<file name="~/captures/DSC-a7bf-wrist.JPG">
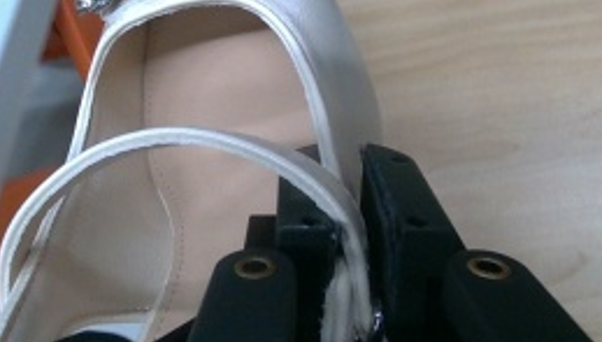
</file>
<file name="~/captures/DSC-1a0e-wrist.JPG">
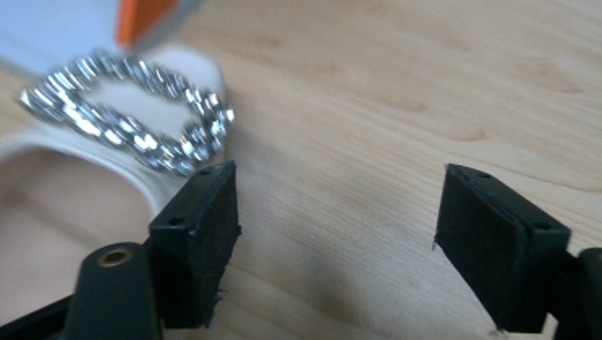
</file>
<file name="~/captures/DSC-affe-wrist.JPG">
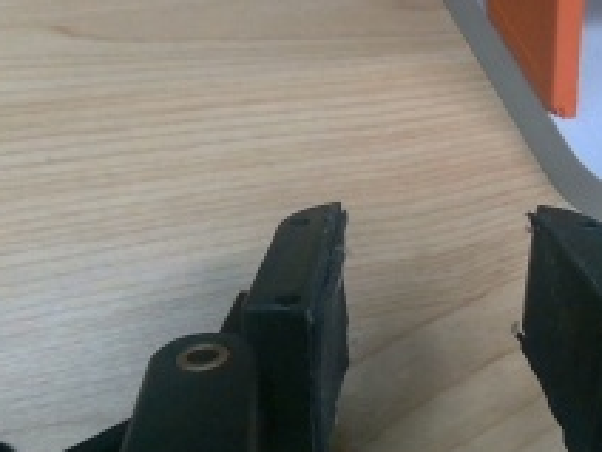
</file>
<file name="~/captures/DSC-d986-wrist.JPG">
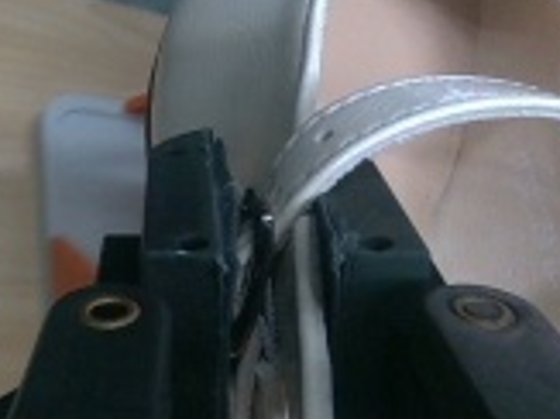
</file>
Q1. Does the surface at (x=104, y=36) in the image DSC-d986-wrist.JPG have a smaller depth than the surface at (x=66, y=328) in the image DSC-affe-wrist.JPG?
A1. No.

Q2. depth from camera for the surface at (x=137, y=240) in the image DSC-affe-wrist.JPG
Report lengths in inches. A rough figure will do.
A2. 5 inches.

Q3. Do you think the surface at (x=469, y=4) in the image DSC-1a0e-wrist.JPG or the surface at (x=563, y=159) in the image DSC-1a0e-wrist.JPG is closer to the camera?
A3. The surface at (x=563, y=159) in the image DSC-1a0e-wrist.JPG.

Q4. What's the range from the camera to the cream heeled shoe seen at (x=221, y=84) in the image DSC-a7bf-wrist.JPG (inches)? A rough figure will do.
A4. 7 inches.

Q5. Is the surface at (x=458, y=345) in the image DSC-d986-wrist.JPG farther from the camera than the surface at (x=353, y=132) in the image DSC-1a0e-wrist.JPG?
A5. No.

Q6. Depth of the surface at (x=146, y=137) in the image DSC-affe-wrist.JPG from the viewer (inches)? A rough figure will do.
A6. 6 inches.

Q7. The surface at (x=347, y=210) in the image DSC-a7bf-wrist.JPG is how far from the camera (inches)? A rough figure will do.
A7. 4 inches.

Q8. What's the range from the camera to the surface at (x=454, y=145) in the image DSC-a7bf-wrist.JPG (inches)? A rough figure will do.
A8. 11 inches.

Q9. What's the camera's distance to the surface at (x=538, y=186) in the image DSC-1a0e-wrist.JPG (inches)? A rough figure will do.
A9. 7 inches.

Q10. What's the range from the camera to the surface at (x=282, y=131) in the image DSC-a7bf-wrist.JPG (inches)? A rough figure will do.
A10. 7 inches.

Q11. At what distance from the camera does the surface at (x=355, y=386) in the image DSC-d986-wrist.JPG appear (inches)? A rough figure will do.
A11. 3 inches.

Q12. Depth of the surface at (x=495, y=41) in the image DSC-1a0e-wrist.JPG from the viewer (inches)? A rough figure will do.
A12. 8 inches.

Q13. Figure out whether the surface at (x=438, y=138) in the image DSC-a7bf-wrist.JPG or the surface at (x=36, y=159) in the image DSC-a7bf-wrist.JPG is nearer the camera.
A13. The surface at (x=438, y=138) in the image DSC-a7bf-wrist.JPG.

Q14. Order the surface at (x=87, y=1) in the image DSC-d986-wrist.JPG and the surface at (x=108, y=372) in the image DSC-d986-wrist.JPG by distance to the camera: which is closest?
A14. The surface at (x=108, y=372) in the image DSC-d986-wrist.JPG.

